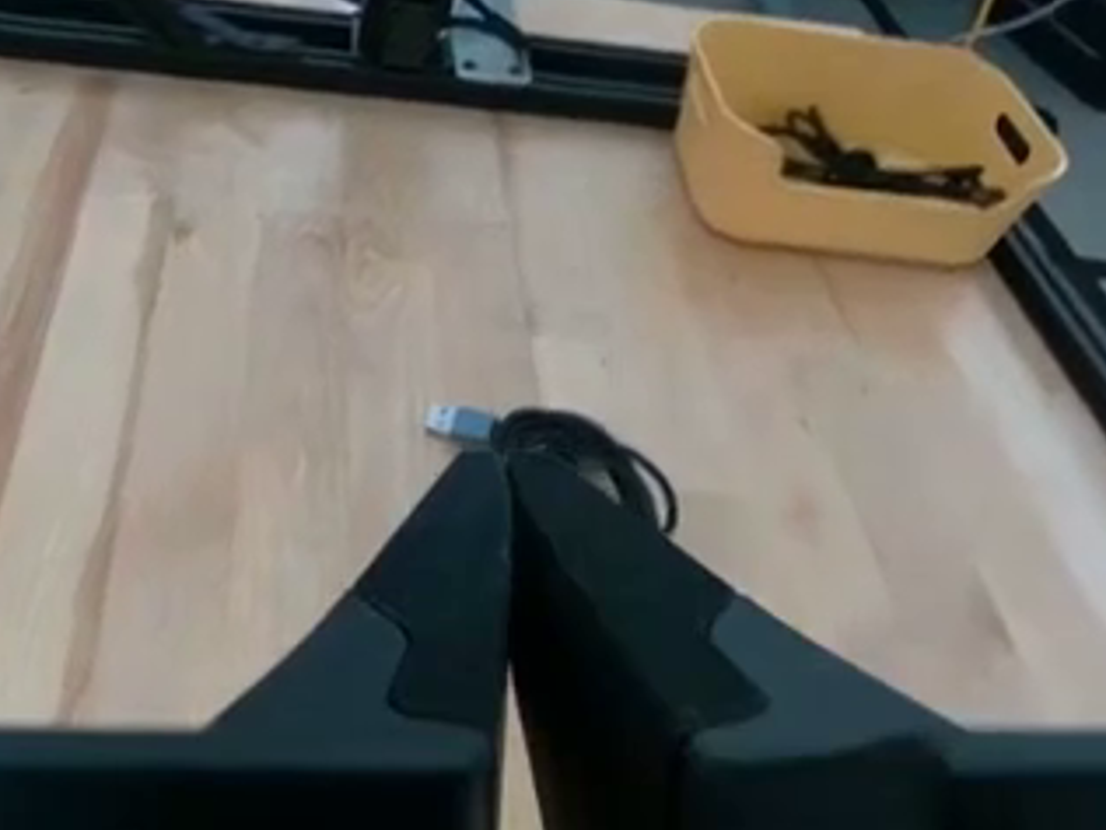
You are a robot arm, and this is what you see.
From end to end, how long is the yellow bin? Roughly is fine. Answer: about 211 mm
what is distance of the yellow bin to the camera
Roughly is fine. Answer: about 707 mm
